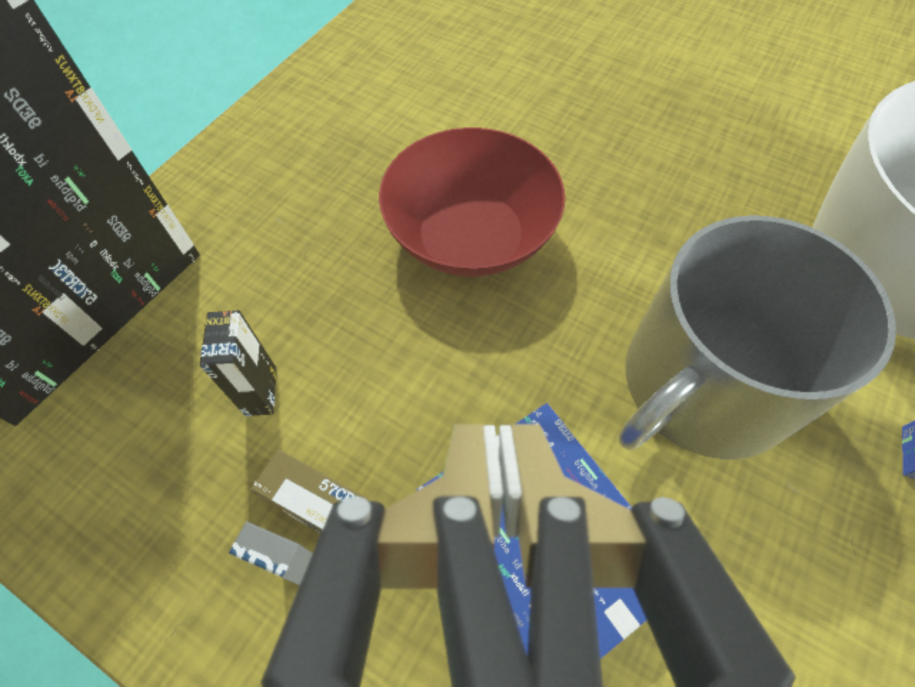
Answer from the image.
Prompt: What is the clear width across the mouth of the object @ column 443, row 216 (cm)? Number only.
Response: 10.7

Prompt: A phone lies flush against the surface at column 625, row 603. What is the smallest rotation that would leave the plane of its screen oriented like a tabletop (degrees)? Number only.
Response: 0

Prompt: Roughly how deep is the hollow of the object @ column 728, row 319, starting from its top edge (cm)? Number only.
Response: 7.5

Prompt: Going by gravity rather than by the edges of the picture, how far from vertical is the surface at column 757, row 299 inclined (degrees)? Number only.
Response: 0

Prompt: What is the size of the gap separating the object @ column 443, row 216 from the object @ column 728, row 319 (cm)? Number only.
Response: 6.6

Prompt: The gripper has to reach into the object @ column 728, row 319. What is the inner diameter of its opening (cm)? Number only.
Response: 8.8

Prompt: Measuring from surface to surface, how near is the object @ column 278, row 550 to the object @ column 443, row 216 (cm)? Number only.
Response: 15.9

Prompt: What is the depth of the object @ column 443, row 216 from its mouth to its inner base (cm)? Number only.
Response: 3.5

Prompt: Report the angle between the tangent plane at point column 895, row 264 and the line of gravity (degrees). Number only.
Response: 8

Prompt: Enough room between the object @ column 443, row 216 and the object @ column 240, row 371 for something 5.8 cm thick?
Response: yes

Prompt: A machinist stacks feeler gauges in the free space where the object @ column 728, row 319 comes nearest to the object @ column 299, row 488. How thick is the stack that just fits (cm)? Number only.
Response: 11.9

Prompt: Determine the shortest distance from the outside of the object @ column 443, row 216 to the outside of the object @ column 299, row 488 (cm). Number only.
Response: 12.4

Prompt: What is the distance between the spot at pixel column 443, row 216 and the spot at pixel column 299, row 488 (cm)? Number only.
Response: 19.5

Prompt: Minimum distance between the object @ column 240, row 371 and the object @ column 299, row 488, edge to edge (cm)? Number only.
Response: 3.0

